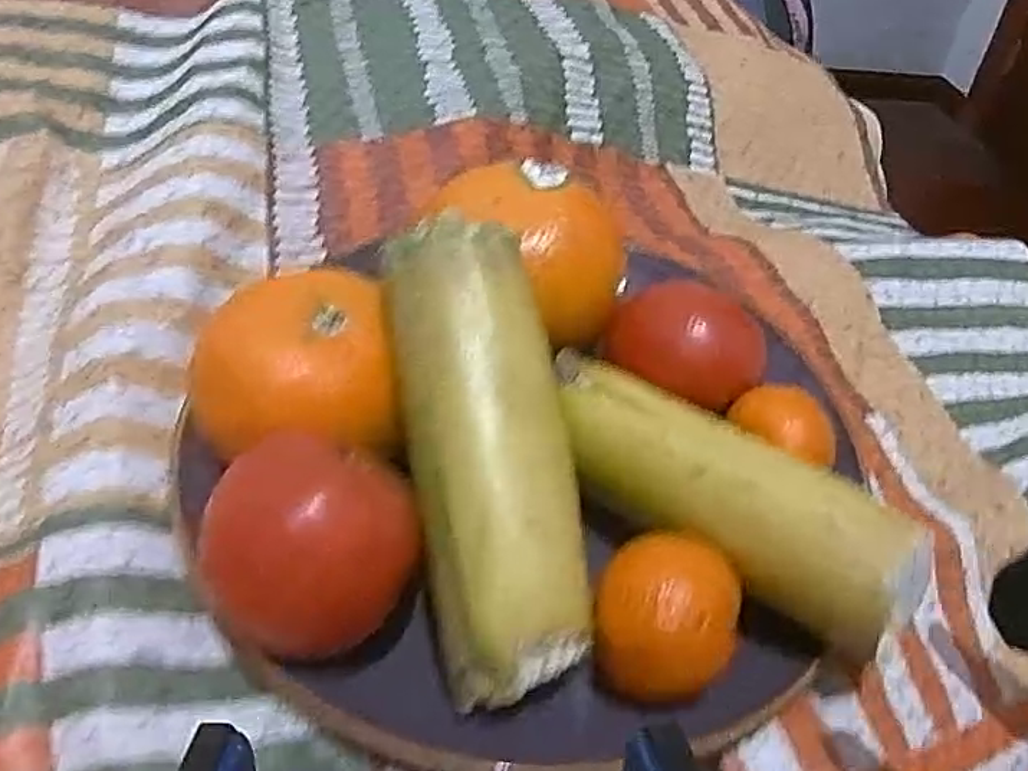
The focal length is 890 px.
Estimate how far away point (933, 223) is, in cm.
146.4
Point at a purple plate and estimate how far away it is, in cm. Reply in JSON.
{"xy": [381, 698], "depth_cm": 19.5}
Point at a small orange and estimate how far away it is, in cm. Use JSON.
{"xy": [669, 594], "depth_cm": 18.7}
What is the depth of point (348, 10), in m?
0.379
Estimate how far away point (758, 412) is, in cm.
22.4
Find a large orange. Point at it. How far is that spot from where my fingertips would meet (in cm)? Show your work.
Where the fingertips would meet: at (443, 749), depth ≈ 13.1 cm
Large orange: at (572, 251), depth ≈ 23.7 cm
Ahead = object depth − fingertip depth = 23.7 − 13.1 = 10.6 cm
Right of the fingertips ≈ 3.6 cm
Down from the fingertips ≈ -10.9 cm
Total distance = √(ahead² + right² + down²) = √(10.6² + 3.6² + (-10.9)²) = 15.6 cm
